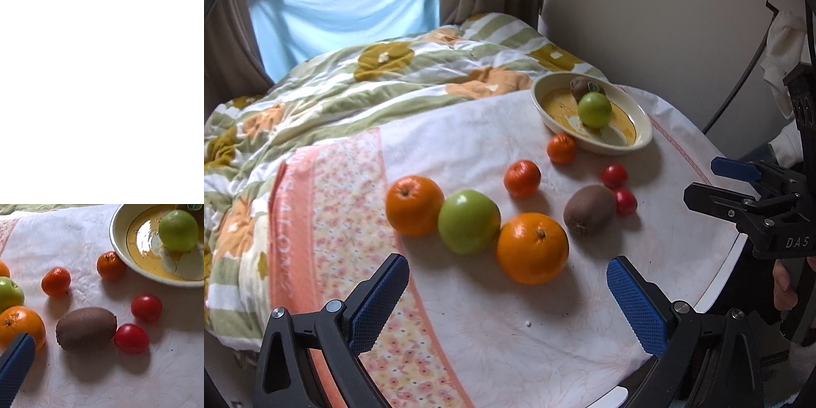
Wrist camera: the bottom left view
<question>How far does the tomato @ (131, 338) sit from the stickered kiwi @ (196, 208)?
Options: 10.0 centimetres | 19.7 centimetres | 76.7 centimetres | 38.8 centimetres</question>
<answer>19.7 centimetres</answer>
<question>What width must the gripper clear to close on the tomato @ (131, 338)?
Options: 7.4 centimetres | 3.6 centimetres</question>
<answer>3.6 centimetres</answer>
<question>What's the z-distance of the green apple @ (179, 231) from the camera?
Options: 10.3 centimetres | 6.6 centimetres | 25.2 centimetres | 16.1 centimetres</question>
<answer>25.2 centimetres</answer>
